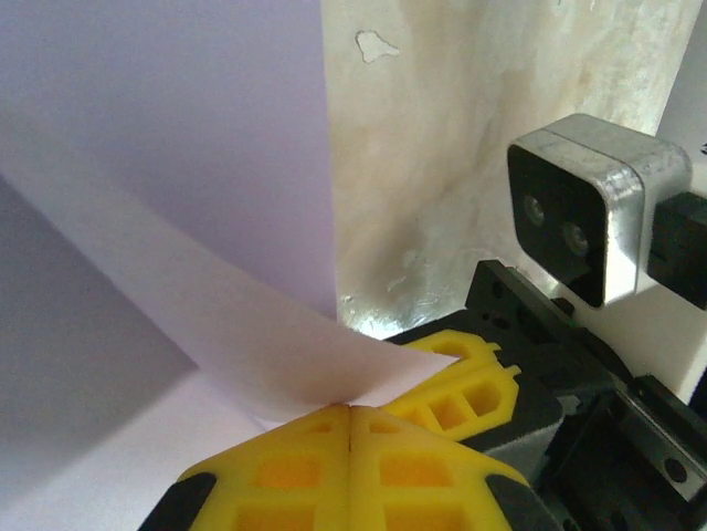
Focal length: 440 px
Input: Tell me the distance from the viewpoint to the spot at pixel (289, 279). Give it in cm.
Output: 11.3 centimeters
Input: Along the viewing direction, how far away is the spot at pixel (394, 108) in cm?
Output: 12.0 centimeters
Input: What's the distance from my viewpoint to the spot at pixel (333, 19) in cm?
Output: 9.3 centimeters
